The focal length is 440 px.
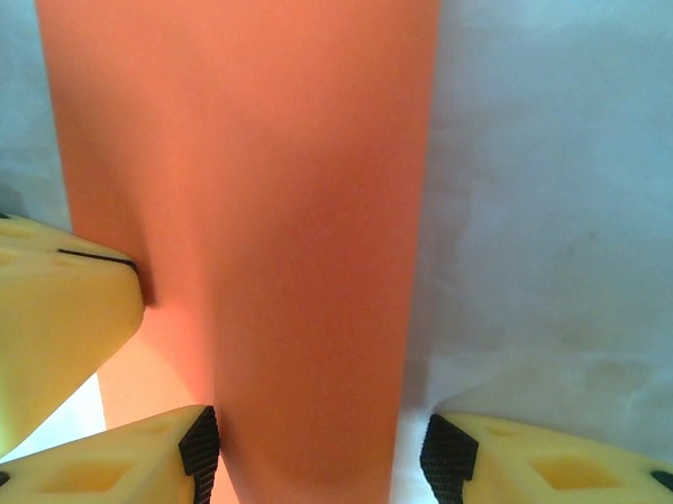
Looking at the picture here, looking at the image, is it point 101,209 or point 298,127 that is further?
point 101,209

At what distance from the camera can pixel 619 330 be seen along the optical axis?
0.073m

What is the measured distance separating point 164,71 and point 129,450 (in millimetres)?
69

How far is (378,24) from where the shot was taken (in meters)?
0.070

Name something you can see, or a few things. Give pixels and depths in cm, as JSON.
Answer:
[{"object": "paper", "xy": [272, 210], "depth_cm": 8.6}]

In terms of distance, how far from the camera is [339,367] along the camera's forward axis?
0.299ft

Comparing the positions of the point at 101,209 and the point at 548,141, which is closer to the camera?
the point at 548,141

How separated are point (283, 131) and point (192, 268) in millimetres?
37

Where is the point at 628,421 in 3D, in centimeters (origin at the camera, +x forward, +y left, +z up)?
(7.6, -5.1, -2.9)

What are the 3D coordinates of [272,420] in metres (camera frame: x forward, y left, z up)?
(0.100, 0.015, -0.039)

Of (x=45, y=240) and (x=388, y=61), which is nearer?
(x=388, y=61)

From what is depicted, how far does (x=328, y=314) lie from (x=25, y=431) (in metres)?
0.058

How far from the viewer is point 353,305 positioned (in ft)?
0.283

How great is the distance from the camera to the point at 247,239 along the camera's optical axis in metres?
0.089

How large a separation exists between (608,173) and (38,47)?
11.4 centimetres

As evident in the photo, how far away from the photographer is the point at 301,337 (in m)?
0.092

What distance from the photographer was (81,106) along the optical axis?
95mm

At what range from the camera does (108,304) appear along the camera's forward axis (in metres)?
0.091
